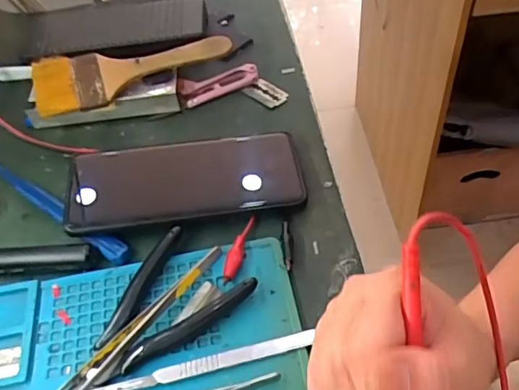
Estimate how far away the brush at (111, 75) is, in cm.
44.4
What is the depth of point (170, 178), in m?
0.38
